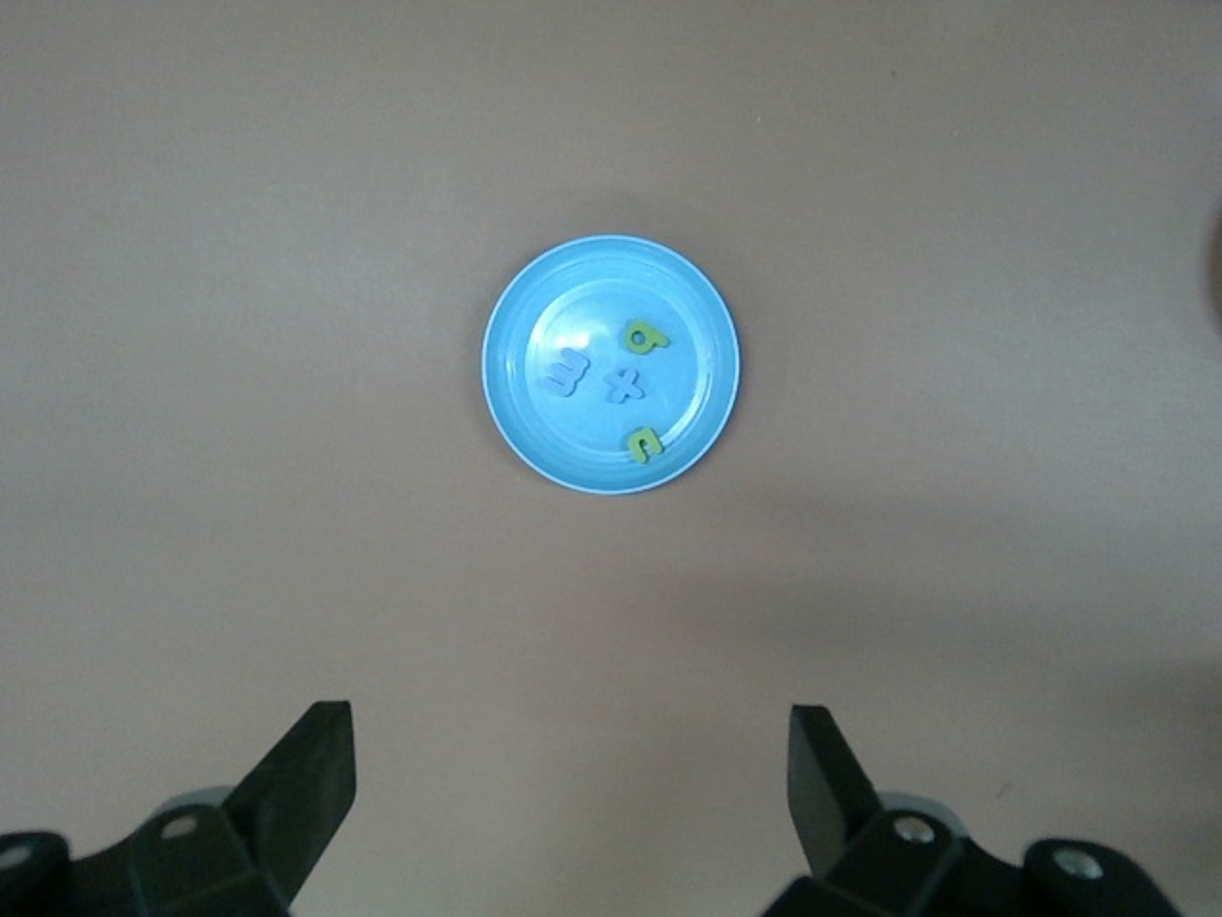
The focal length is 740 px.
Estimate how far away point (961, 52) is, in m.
0.569
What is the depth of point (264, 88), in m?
0.574
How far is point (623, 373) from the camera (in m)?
0.591
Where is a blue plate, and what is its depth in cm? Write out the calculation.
Pixel: (550, 308)
Opposite edges: (611, 235), (611, 493)
Apparent size = 493 − 235 = 258 px
Actual size ≈ 19.9 cm
Depth = focal length × actual size / apparent size = 740 × 19.9 / 258 = 57.1 cm
